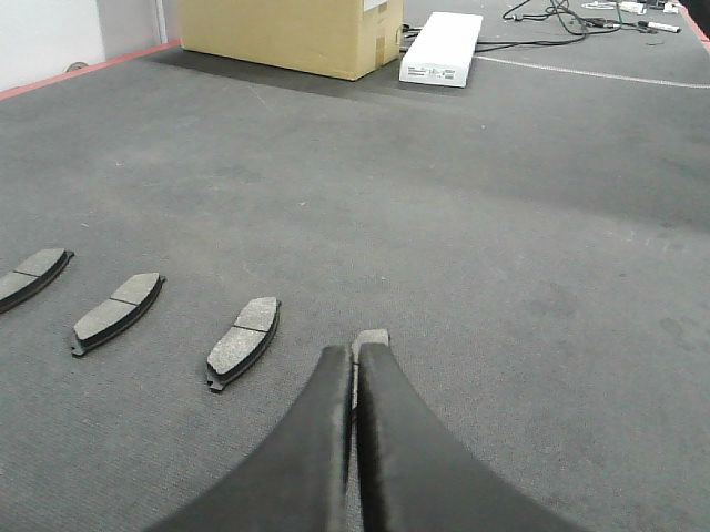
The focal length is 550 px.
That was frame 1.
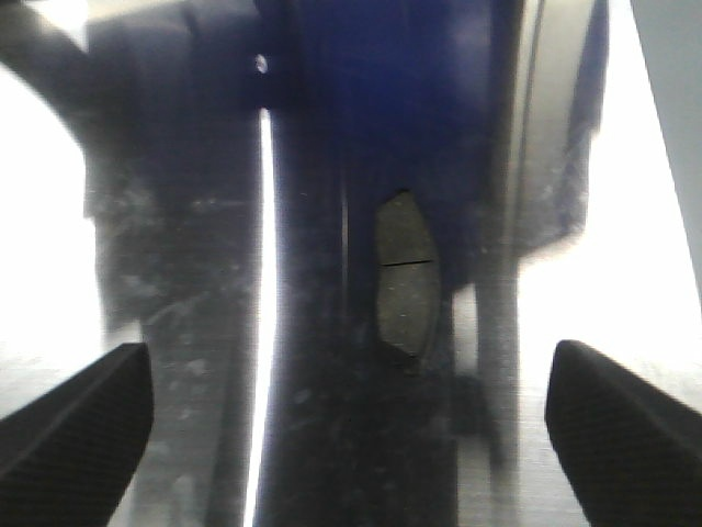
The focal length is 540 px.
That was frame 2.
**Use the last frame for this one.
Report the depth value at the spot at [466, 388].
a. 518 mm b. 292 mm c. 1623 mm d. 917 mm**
b

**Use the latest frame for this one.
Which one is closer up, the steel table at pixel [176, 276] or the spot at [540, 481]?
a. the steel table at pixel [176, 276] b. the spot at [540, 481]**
b

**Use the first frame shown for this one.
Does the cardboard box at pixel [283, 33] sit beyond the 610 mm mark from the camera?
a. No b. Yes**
b

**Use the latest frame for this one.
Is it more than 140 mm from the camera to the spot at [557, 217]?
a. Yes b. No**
a

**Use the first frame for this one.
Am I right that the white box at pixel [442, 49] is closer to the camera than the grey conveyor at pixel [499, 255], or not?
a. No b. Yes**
a

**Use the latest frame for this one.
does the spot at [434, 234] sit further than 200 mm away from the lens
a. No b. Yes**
b

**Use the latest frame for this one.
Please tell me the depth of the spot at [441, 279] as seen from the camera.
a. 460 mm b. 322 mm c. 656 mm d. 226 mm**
b

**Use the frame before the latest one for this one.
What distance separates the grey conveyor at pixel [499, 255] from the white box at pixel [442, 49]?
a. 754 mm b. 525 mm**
a

